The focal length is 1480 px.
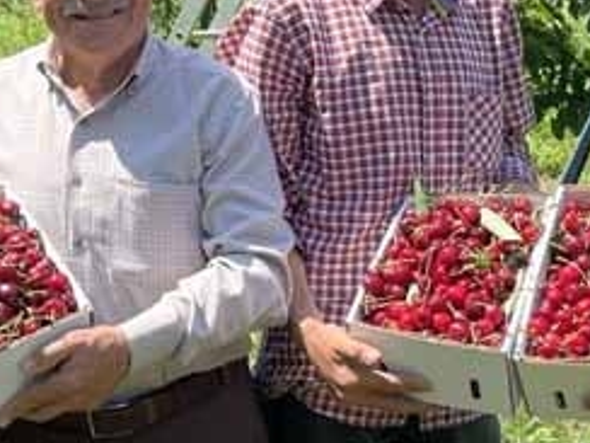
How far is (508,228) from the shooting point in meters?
2.57

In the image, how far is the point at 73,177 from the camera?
255cm

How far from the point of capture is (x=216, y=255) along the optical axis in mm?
2534

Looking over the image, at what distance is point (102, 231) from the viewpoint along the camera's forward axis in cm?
254

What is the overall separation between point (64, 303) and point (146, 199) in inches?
10.6

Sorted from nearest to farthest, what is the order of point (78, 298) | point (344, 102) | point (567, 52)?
point (78, 298) → point (344, 102) → point (567, 52)

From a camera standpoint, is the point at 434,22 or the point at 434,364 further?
the point at 434,22

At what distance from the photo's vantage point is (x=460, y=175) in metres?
2.92

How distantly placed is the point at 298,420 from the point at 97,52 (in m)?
0.88

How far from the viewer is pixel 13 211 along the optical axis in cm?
251

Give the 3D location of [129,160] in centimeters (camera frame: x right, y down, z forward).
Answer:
(-28, -10, 253)

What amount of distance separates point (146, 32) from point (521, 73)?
2.84ft

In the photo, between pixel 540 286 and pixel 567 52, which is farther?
pixel 567 52

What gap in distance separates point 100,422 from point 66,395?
23cm

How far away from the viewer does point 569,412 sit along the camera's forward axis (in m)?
2.29

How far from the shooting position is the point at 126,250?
8.30 feet

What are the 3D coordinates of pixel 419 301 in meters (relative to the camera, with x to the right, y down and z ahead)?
(0.21, 0.13, 2.47)

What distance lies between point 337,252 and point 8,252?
726 millimetres

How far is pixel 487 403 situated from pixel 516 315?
0.51 ft

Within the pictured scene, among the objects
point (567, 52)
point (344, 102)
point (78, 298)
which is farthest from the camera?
point (567, 52)

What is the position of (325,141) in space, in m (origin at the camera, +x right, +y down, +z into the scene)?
(0.06, -0.15, 2.83)

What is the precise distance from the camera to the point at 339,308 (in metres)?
2.84

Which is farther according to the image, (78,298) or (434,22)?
(434,22)
